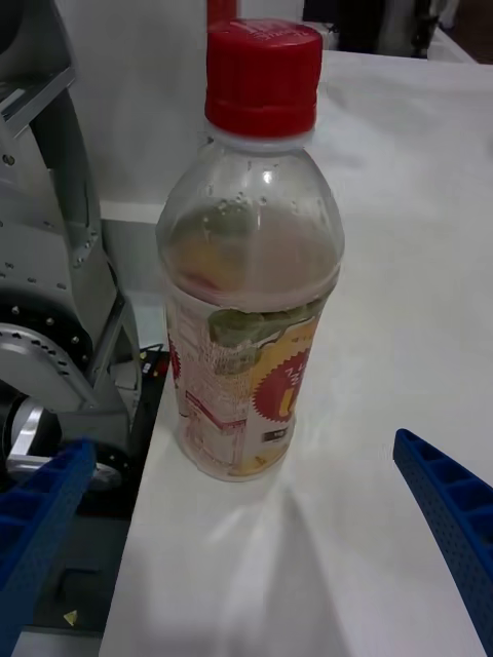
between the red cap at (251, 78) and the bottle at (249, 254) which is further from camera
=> bottle
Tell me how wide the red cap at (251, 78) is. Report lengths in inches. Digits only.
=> 1.1
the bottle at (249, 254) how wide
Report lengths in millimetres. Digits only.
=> 63
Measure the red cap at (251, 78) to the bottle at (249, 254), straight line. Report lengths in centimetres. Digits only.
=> 4.4
